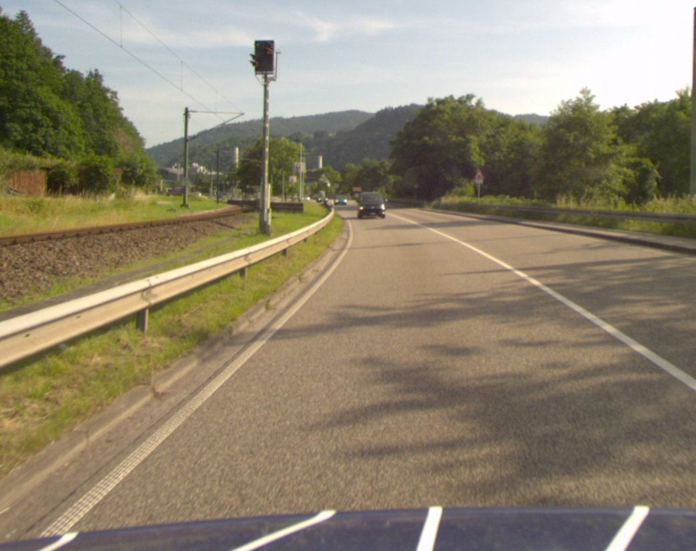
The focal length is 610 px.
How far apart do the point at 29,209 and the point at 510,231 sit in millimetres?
20286

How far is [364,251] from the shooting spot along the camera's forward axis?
764 inches

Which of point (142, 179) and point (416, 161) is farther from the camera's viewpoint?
point (416, 161)

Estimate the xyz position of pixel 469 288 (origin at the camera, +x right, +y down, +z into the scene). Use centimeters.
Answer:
(218, 21, 1047)

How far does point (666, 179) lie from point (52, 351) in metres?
63.0

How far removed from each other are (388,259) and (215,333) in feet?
30.4

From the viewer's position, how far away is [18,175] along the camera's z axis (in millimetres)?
41698

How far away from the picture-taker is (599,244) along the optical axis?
16.1 metres

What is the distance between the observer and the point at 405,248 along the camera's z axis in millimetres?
19409

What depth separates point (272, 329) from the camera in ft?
28.0

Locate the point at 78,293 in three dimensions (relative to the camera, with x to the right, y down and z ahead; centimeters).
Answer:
(-402, 21, 1022)

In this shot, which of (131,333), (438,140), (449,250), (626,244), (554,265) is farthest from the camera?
(438,140)

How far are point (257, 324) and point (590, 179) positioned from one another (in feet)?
94.5

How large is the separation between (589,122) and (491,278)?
24076mm

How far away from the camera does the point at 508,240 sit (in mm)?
19539

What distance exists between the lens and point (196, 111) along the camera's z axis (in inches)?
1791

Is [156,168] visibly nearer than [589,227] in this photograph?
No

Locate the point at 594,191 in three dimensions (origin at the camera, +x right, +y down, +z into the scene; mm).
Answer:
(12829, -4246, 29530)

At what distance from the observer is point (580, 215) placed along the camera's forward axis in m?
25.1

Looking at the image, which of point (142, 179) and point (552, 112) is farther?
point (142, 179)

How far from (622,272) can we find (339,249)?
443 inches

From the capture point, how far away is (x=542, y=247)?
54.0 feet

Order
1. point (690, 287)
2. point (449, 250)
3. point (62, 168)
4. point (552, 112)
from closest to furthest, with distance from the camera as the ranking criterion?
point (690, 287), point (449, 250), point (552, 112), point (62, 168)
